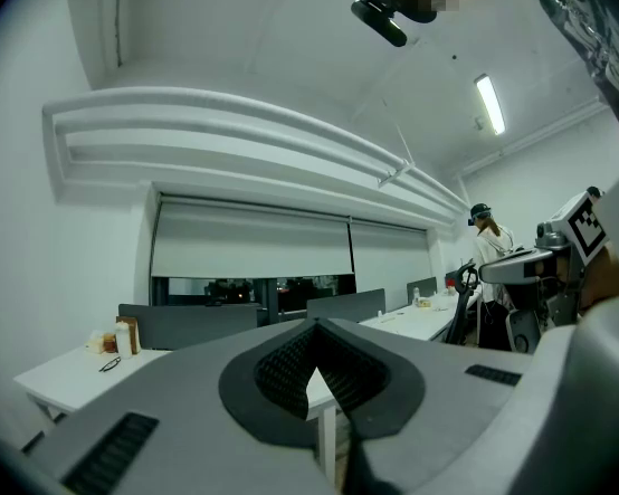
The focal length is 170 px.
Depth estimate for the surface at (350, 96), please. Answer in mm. That's 1564 mm.
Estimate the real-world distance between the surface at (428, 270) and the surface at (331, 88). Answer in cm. About 289.9 cm, straight-line.
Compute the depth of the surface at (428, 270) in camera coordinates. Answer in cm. Roughly 233.9 cm from the viewpoint.
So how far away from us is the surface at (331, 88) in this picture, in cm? Maybe 147.2 cm.
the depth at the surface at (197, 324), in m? The camera is 0.783 m from the surface at (197, 324).
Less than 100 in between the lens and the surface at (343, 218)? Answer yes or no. yes
